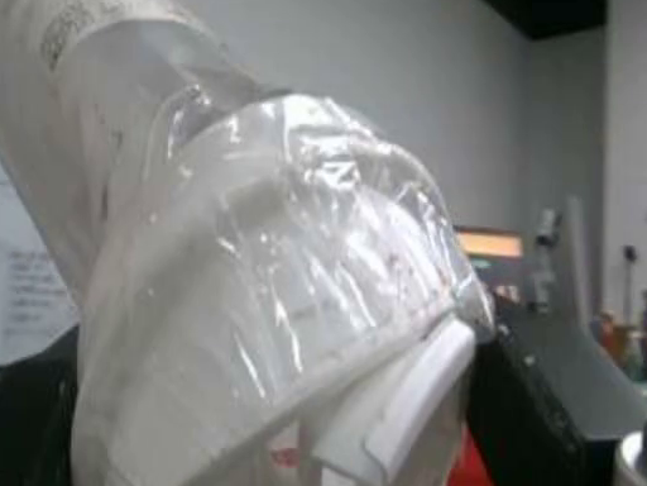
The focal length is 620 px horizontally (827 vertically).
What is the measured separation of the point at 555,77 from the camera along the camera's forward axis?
5.942m

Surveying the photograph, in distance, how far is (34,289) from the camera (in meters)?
2.353

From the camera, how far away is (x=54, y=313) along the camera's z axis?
7.922 ft

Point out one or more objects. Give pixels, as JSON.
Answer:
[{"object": "cup", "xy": [128, 110]}]

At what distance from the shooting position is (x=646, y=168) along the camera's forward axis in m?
5.414

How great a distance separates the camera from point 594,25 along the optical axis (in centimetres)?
585.1

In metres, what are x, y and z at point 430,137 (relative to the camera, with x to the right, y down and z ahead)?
(0.806, -0.611, 5.024)

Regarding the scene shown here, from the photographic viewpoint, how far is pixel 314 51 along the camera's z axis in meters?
3.977

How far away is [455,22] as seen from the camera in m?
5.317

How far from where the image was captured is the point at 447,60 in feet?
17.160
